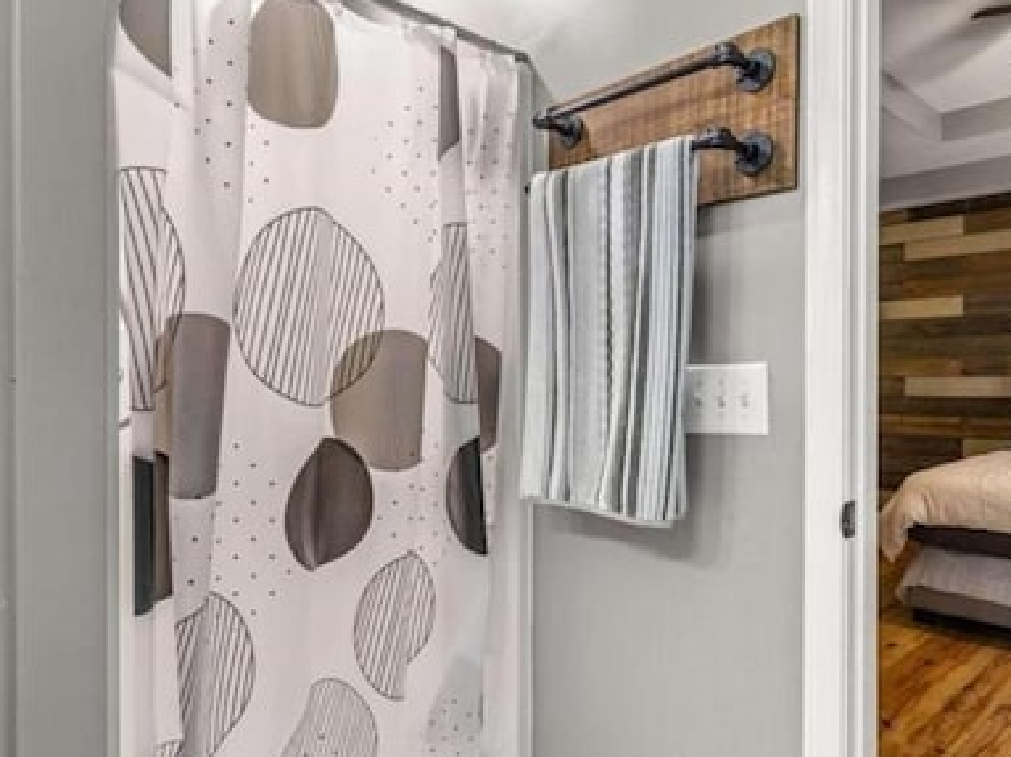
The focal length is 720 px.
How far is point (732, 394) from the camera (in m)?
1.267
